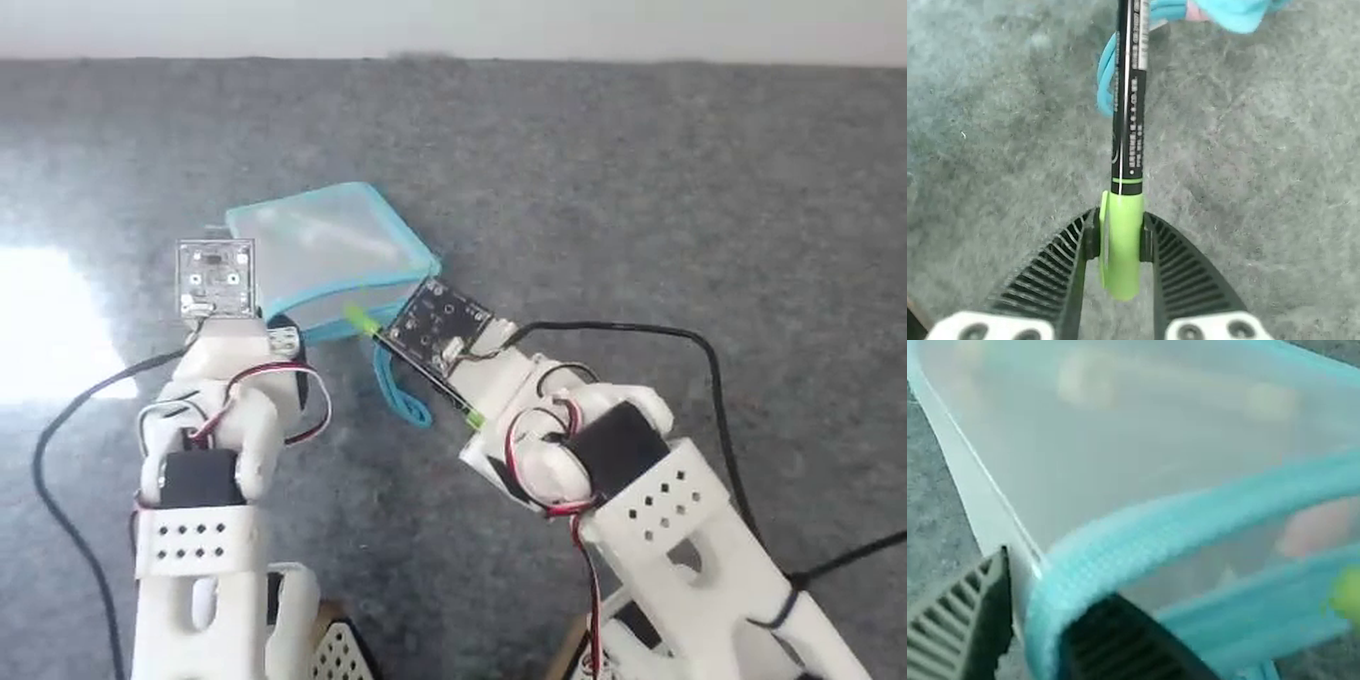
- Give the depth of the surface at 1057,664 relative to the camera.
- 10.5cm
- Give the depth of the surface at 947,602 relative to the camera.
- 10.9cm
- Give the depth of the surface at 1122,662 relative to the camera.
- 9.6cm
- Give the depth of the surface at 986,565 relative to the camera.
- 12.3cm
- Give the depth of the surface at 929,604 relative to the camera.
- 10.7cm
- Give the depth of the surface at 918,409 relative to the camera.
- 24.6cm
